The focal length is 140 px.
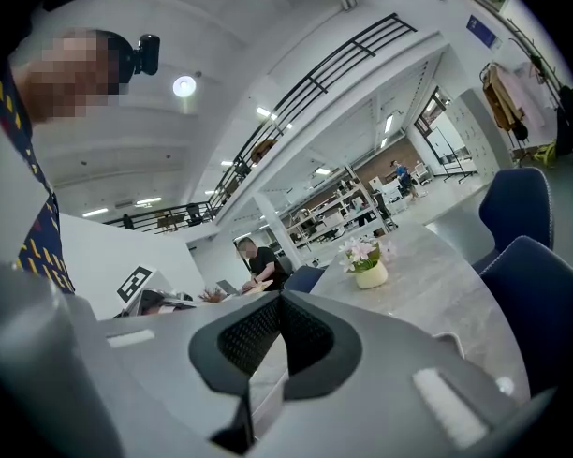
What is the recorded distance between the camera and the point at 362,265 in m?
0.474

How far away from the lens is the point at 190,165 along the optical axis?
12.895ft

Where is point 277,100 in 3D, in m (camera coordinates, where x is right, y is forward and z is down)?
(-0.195, 2.724, -3.127)

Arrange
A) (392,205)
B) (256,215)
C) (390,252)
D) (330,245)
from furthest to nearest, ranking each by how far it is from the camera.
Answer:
(256,215) → (392,205) → (330,245) → (390,252)

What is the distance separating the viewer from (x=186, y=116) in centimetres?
259.7

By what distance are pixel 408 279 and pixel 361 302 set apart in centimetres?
17.8

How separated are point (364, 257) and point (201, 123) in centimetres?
470.1

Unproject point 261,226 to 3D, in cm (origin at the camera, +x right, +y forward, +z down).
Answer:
(-93.6, 528.9, -10.4)

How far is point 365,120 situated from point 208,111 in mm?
4089

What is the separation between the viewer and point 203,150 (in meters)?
3.633

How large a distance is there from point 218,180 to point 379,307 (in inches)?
218.59

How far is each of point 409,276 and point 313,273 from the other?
0.634 m

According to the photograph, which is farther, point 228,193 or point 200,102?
point 228,193

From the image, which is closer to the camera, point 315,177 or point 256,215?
point 315,177

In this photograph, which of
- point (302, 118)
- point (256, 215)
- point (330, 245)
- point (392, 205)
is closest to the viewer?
point (302, 118)

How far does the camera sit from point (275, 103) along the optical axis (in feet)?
9.111

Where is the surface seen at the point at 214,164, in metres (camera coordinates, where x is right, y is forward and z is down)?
(-2.443, 4.259, -2.203)

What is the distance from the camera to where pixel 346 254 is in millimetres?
495

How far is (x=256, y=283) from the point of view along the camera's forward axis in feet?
4.996

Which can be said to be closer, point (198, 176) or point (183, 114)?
point (183, 114)

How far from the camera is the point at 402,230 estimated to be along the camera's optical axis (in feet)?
2.407

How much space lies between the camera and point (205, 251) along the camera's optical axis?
4820 mm

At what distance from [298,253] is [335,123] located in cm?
295.4
